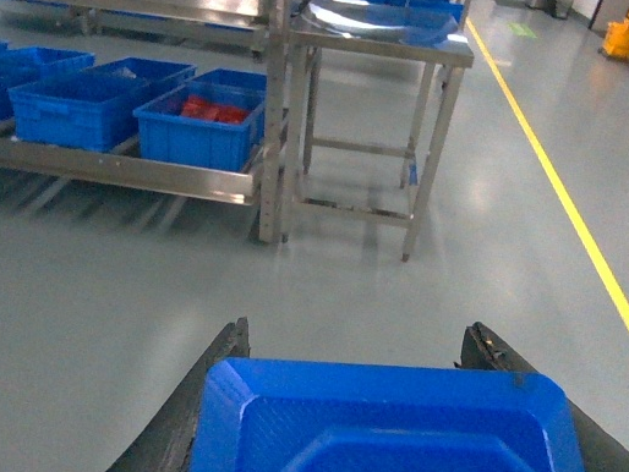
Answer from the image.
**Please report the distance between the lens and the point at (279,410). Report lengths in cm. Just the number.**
6.3

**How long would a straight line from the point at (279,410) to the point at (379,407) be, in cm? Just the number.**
1.3

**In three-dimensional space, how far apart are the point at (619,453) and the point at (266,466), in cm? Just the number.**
4.5

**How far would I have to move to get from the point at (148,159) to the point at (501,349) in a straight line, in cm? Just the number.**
164.9

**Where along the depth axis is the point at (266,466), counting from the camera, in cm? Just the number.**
6.2

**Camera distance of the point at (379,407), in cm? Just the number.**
6.2

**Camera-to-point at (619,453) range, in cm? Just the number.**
6.3

